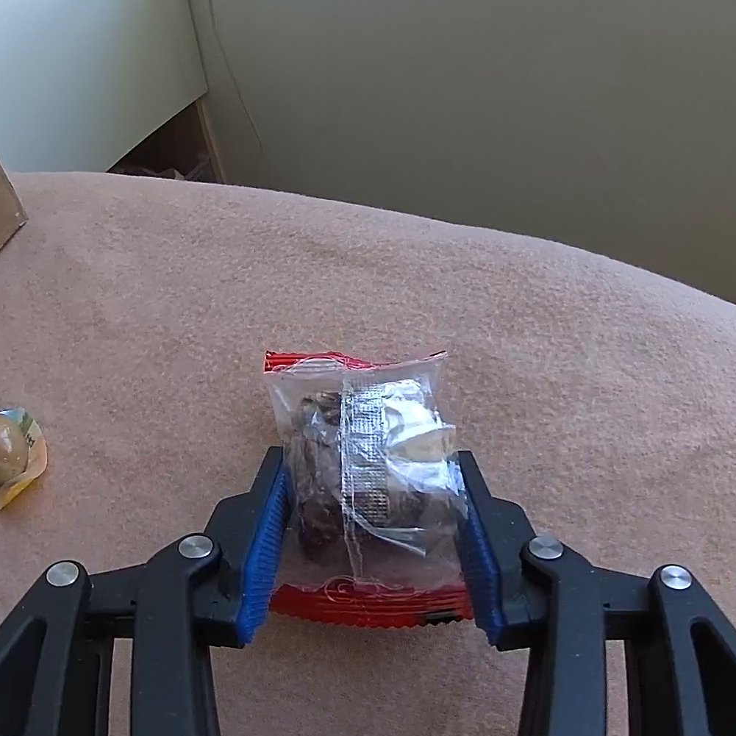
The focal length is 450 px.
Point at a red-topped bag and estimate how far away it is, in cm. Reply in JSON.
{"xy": [376, 484], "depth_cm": 9.7}
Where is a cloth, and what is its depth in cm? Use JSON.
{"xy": [654, 421], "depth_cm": 13.0}
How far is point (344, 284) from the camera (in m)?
0.177
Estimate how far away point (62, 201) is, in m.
0.238
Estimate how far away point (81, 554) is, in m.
0.117
